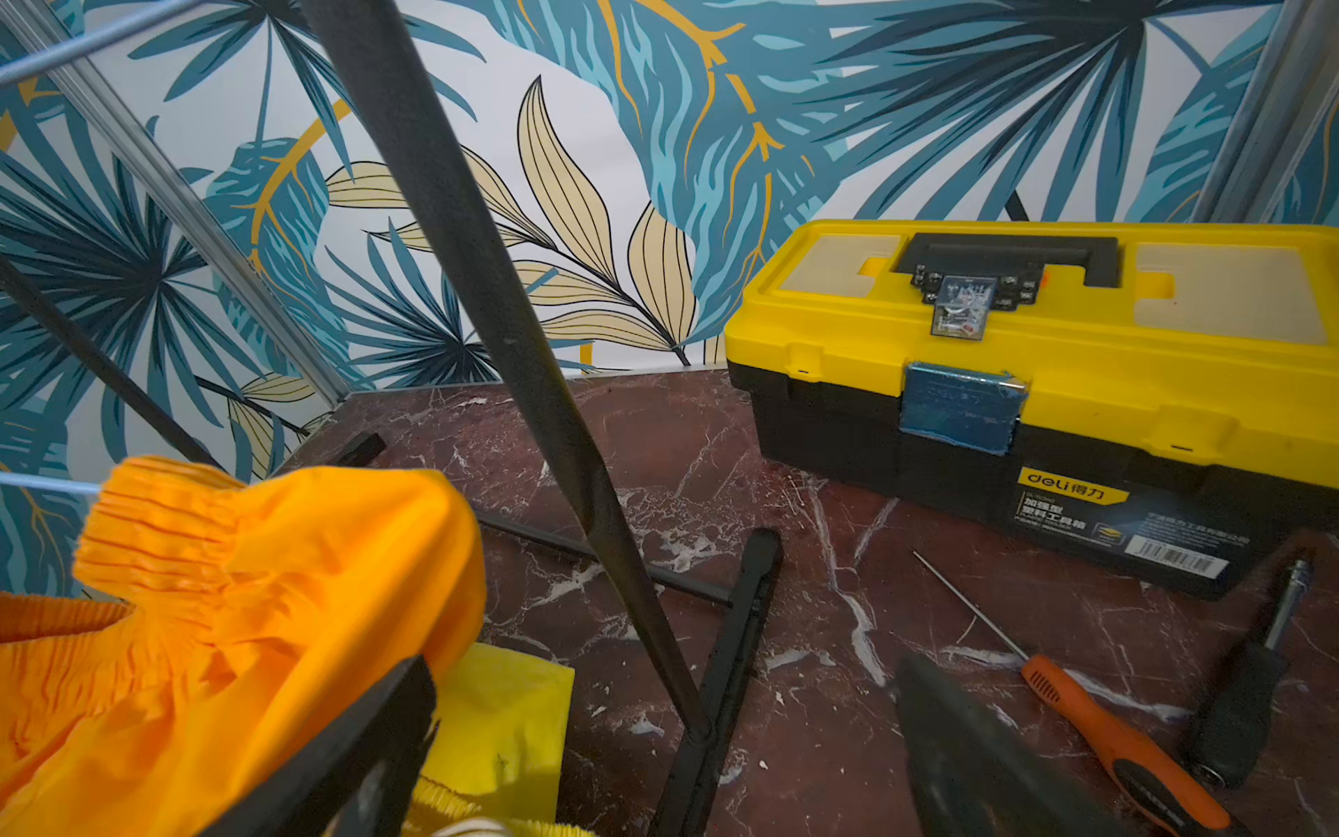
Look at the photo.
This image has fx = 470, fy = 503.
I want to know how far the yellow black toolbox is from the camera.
Around 24.7 cm
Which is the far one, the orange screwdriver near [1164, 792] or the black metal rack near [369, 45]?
The orange screwdriver
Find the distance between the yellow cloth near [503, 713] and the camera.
Around 26.0 cm
